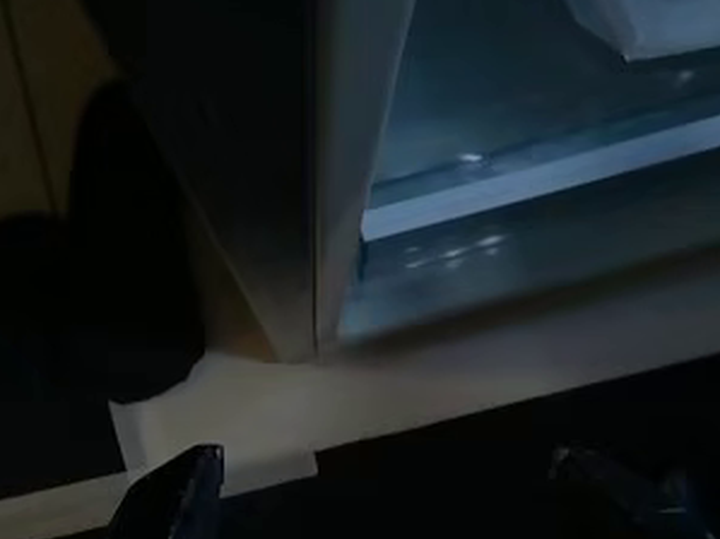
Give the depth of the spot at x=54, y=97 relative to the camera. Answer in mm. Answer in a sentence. Measured from the camera, the spot at x=54, y=97 is 603 mm away.
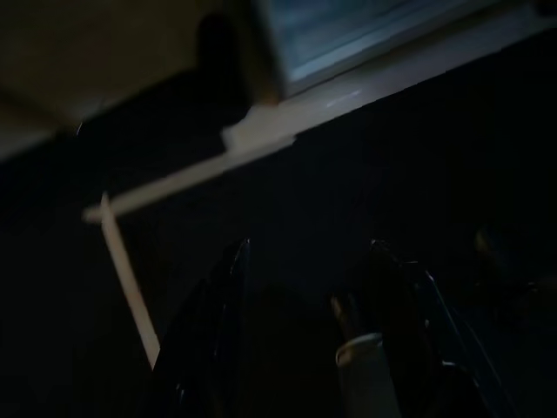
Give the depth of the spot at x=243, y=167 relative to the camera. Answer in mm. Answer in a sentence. Measured from the camera, the spot at x=243, y=167 is 590 mm away.
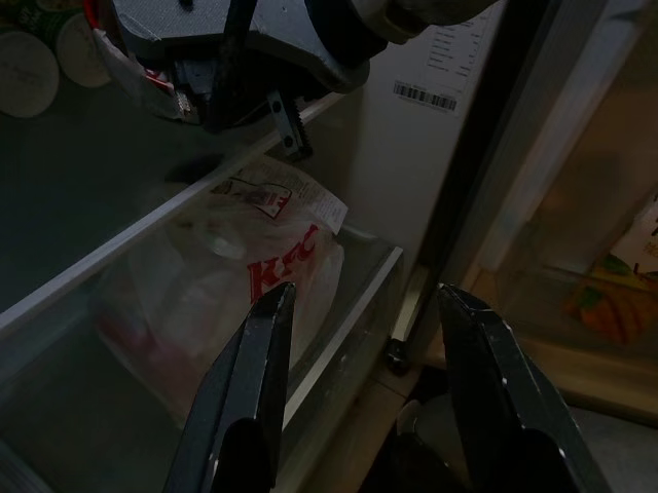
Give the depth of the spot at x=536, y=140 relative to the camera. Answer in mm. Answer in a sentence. Measured from the camera, the spot at x=536, y=140 is 318 mm away.
